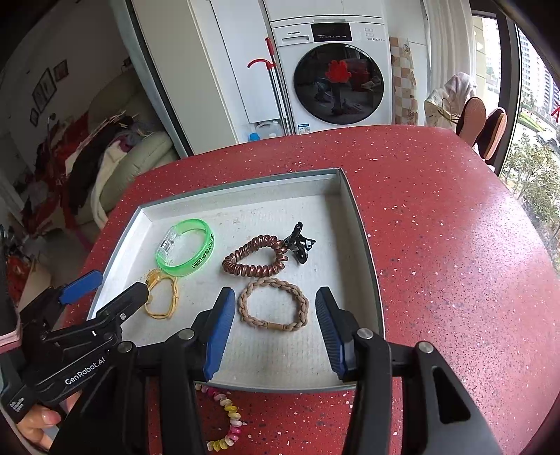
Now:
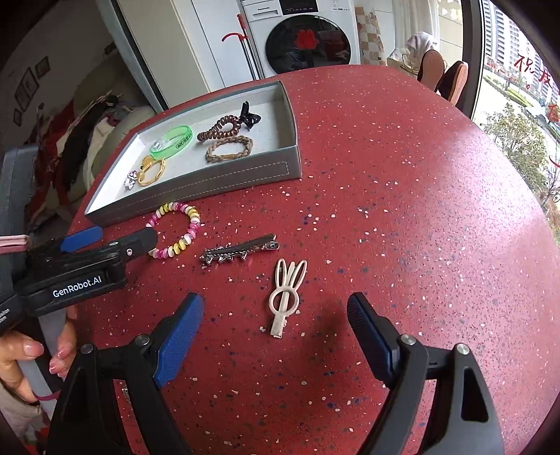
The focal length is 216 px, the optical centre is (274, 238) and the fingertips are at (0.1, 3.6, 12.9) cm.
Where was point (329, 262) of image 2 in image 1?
out of view
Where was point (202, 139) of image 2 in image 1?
[229, 271]
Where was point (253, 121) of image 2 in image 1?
[306, 250]
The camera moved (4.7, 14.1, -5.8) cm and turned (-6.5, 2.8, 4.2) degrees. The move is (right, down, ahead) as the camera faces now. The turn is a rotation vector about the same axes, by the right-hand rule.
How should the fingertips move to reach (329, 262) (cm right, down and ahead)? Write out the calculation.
Match in image 1: out of view, so can't triangulate
Depth by eye ≈ 14.5 cm
Right of the camera = (x − centre x) × depth / focal length = (329 − 274) × 14.5 / 216 = 3.7 cm
Down from the camera = (y − centre y) × depth / focal length = (262 − 238) × 14.5 / 216 = 1.6 cm
From the fingertips = (right, down, depth) − fingertips = (3.7, 1.6, 14.5) − (0.1, 3.6, 12.9) = (3.6, -2.0, 1.6) cm
Between the fingers? no
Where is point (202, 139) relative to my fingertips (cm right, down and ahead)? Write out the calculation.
Match in image 1: (229, 271)
Lens distortion: too large to triangulate
Depth by eye ≈ 25.4 cm
Right of the camera ≈ -9.5 cm
Down from the camera ≈ -13.2 cm
From the fingertips = (right, down, depth) − fingertips = (-9.5, -13.2, 25.4) − (0.1, 3.6, 12.9) = (-9.6, -16.8, 12.5) cm
Between the fingers? no
